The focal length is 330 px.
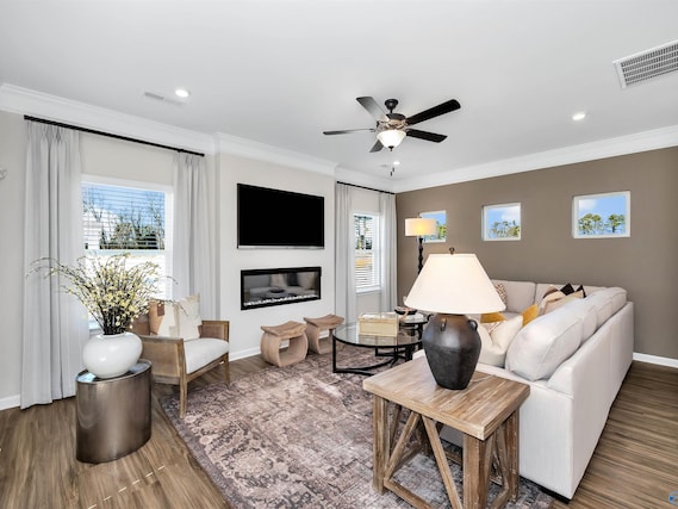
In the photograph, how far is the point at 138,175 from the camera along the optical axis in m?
3.49

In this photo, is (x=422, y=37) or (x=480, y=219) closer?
(x=422, y=37)

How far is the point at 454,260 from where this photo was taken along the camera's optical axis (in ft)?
5.61

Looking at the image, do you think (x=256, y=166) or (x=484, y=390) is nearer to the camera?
(x=484, y=390)

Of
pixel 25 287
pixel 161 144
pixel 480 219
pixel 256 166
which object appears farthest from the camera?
pixel 480 219

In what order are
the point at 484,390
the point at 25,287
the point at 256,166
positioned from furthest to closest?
the point at 256,166, the point at 25,287, the point at 484,390

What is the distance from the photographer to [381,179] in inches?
250

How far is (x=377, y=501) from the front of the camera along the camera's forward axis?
69.5 inches

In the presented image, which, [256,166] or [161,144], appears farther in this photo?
[256,166]

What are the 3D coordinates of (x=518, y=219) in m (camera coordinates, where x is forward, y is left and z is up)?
(5.10, -2.78, 0.53)

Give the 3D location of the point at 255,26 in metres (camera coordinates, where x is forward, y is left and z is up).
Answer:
(2.08, 0.53, 1.45)

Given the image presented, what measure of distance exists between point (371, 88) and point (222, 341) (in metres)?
2.75

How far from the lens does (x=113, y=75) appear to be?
104 inches

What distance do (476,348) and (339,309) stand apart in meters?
3.89

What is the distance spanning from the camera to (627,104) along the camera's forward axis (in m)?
3.20

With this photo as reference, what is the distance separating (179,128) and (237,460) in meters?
3.40

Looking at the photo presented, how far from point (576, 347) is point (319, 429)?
183 cm

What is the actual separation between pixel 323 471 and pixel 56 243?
9.87 ft

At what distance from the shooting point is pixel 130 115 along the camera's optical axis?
336cm

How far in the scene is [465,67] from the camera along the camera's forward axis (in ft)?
8.36

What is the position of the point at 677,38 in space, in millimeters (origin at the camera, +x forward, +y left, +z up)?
(2231, -2275, 1452)

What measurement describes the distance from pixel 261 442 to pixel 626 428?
2742mm

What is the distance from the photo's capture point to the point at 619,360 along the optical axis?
2.98 meters
